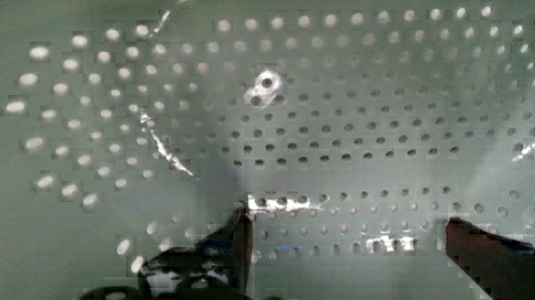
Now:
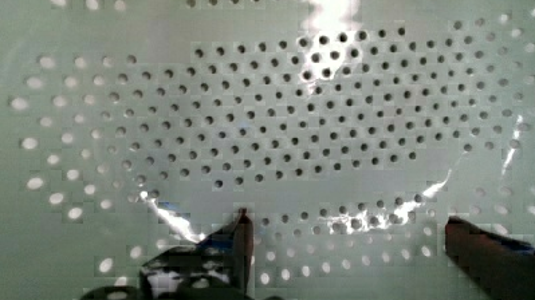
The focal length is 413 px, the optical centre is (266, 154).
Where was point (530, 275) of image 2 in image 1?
on the gripper
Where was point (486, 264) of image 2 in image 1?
on the gripper
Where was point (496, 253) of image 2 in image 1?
on the gripper
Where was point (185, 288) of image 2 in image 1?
on the gripper
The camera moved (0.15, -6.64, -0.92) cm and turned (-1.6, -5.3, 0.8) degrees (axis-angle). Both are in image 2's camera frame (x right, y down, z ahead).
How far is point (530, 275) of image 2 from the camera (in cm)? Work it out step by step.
Match in image 1: it moves with the camera, so can't triangulate
Depth: about 11.9 cm
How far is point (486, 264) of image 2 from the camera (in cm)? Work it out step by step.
Match in image 1: it moves with the camera, so can't triangulate
Depth: about 14.3 cm
